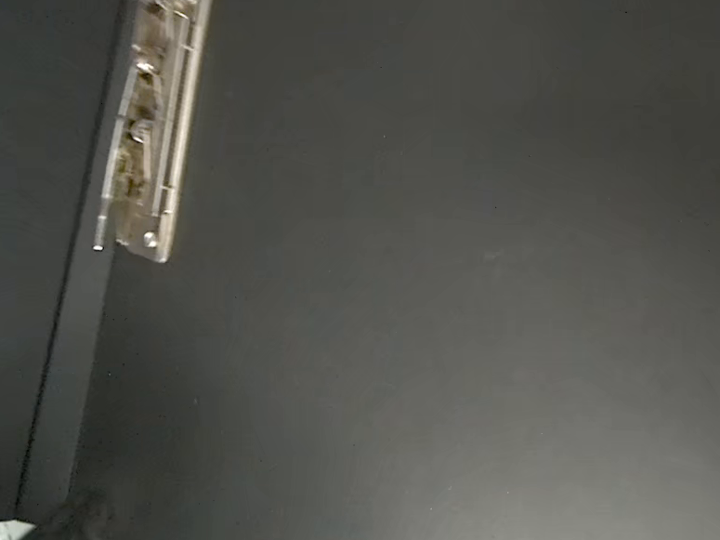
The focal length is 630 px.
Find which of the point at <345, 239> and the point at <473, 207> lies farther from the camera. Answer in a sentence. Comparing the point at <473, 207> and the point at <345, 239>, the more distant object is the point at <345, 239>.
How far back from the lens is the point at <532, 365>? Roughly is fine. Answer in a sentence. Judging by eye, the point at <532, 365> is 15 centimeters from the camera.
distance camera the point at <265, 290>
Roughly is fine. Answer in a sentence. The distance between the lens and the point at <265, 290> is 22 centimeters.
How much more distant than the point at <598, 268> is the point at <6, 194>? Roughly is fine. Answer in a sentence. With the point at <598, 268> set to zero depth, the point at <6, 194> sits at 12 centimeters.
